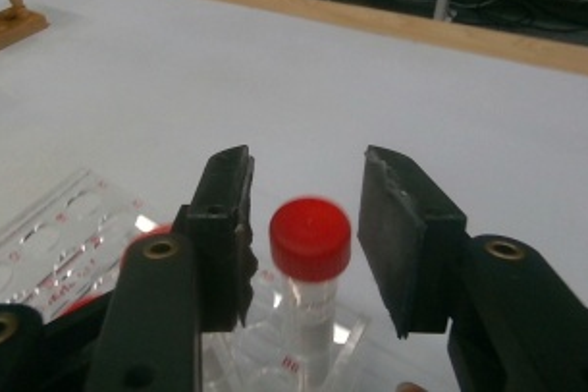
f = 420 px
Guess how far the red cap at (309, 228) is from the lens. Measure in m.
0.105m
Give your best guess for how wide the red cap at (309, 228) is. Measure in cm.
1.9cm
